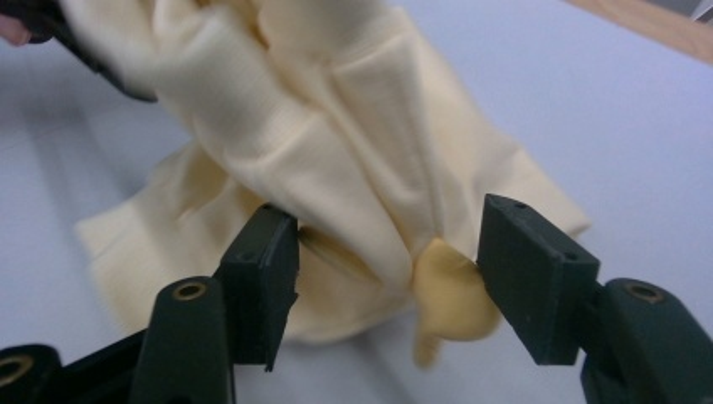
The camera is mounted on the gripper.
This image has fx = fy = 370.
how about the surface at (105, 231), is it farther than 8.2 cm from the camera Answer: Yes.
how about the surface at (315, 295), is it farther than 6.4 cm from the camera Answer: Yes.
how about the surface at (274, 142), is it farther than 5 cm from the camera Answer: Yes.
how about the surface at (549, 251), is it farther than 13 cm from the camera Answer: No.
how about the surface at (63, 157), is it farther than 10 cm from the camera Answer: Yes.
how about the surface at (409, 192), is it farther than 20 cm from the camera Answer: No.
